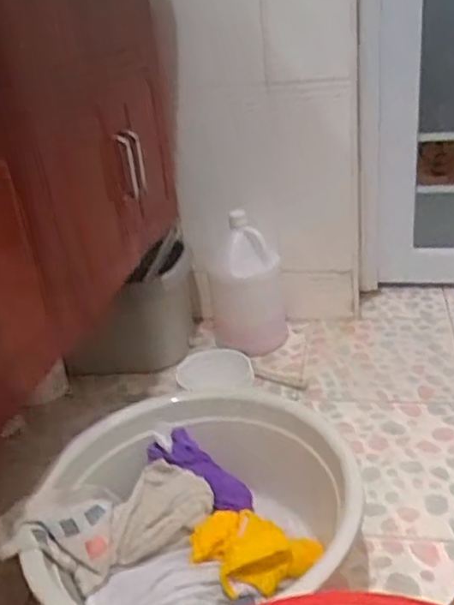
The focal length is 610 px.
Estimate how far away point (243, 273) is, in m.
1.15
